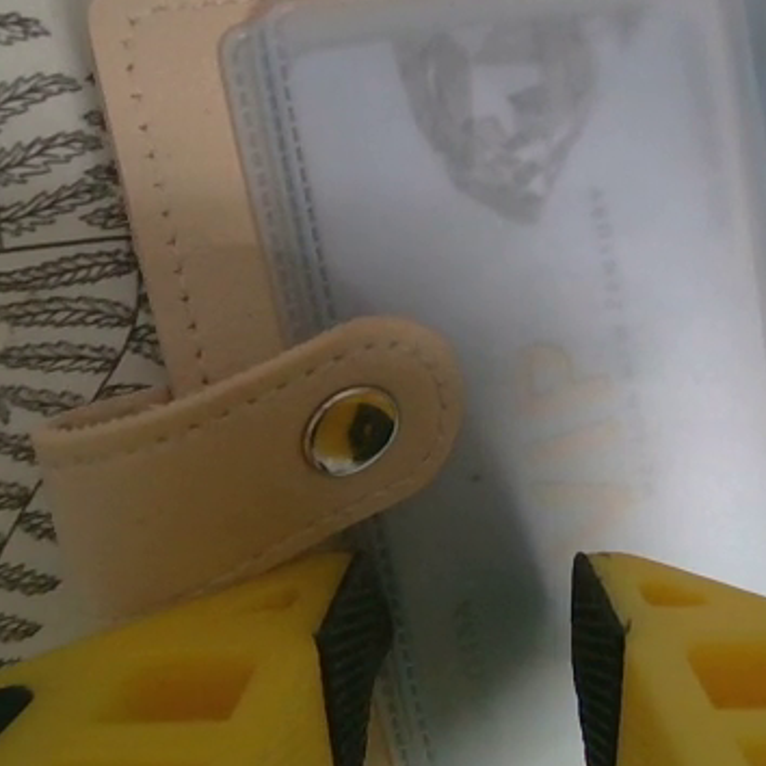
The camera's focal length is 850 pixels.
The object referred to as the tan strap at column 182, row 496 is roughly 4.1 cm long.
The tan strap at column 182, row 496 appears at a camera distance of 7.9 cm.
